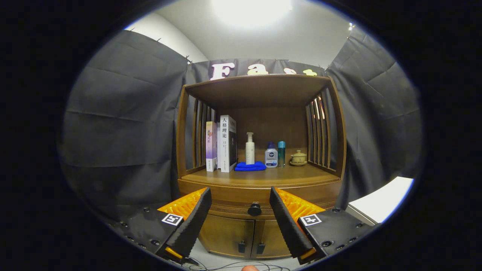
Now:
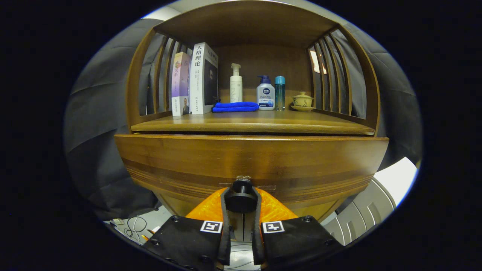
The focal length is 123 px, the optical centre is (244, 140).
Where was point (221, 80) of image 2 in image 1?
[238, 141]
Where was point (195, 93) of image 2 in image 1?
[223, 158]
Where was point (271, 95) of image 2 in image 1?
[275, 157]
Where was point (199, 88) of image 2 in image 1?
[226, 154]
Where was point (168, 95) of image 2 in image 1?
[202, 153]
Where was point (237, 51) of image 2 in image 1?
[249, 113]
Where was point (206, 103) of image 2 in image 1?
[230, 164]
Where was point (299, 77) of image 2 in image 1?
[298, 136]
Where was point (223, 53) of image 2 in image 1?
[239, 115]
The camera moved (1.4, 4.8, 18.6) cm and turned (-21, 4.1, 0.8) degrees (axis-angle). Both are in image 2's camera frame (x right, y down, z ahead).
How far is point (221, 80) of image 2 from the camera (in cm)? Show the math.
Same point in image 1: (238, 141)
Lens distortion: too large to triangulate
Depth by eye ≈ 45.4 cm
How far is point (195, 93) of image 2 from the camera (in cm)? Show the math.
Same point in image 1: (223, 158)
Lens distortion: too large to triangulate
Depth by eye ≈ 29.4 cm
